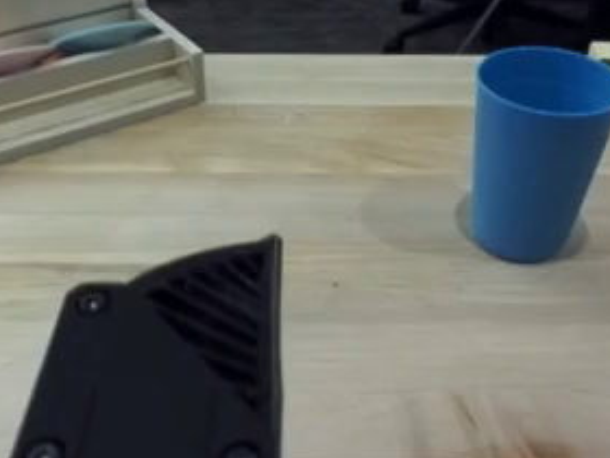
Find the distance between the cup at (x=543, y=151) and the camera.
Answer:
The cup at (x=543, y=151) sits about 0.398 m away.
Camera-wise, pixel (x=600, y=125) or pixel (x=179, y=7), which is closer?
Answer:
Pixel (x=600, y=125) is nearer the lens.
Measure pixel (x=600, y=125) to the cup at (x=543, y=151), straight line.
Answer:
0.029 m or so.
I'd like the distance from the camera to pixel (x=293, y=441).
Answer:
I'd estimate 0.360 m.
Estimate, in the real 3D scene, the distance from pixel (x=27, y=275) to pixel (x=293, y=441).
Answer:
I'd say 0.184 m.
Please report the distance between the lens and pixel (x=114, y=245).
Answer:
It's roughly 0.465 m from the lens.
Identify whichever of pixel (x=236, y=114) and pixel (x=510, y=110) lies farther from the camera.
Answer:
Pixel (x=236, y=114) is the farther one.
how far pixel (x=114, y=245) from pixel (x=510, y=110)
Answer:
Looks like 0.236 m.
